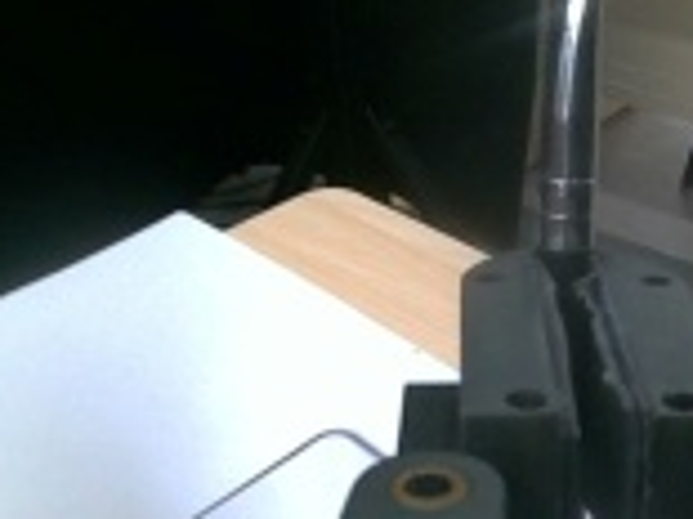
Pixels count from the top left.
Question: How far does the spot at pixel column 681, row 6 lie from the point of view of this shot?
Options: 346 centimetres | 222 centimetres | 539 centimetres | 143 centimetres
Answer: 143 centimetres

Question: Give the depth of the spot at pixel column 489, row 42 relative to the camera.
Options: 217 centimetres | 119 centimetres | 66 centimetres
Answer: 119 centimetres

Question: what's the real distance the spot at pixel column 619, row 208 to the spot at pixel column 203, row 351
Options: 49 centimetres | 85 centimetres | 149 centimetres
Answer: 149 centimetres

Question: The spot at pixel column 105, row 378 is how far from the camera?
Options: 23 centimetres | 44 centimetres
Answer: 44 centimetres

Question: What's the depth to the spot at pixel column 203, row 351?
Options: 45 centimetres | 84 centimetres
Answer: 45 centimetres

